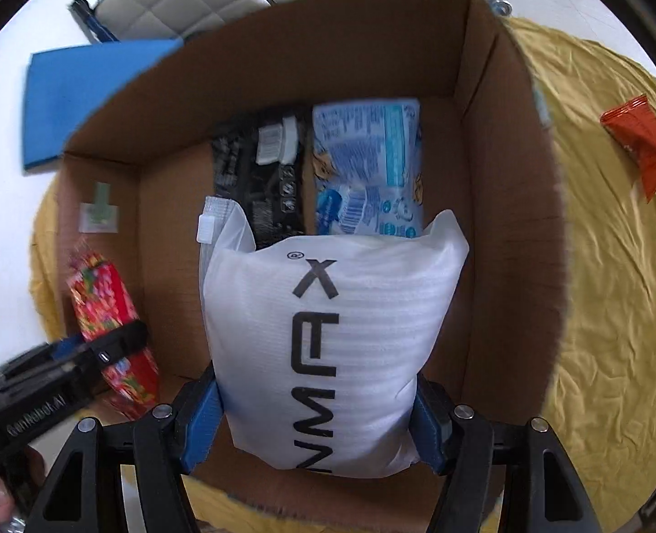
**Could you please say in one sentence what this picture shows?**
A gripper with black and blue jaws is at a white padded pouch in an open cardboard box, with other packets nearby.

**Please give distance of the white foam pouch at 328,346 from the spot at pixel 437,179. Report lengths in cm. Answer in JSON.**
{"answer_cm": 14.6}

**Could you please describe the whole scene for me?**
An open brown cardboard box sits on a wrinkled yellow cloth, holding a white pouch with dark lettering, a blue and white packet and a black packet. A red patterned packet is at the left by a second black gripper, and an orange-red wrapper lies on the cloth at the right. A folded blue item rests on a white surface at the upper left.

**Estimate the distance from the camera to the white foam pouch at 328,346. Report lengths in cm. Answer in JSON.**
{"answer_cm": 7.8}

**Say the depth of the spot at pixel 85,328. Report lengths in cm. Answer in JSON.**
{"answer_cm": 12.2}

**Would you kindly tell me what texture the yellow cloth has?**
The yellow cloth looks wrinkled and slightly shiny.

